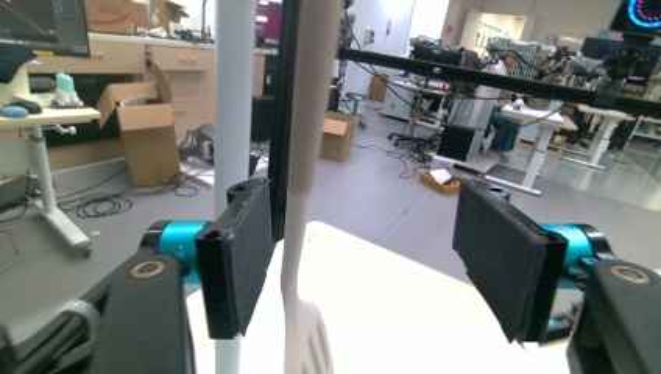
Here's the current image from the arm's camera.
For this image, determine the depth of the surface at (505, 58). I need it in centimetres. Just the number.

313.5

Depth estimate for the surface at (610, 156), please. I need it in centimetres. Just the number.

518.8

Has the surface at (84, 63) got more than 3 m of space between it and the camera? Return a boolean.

false

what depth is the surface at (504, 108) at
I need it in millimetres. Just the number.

3387

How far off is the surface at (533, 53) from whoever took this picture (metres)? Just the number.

2.961

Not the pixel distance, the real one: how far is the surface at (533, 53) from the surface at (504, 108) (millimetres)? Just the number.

575

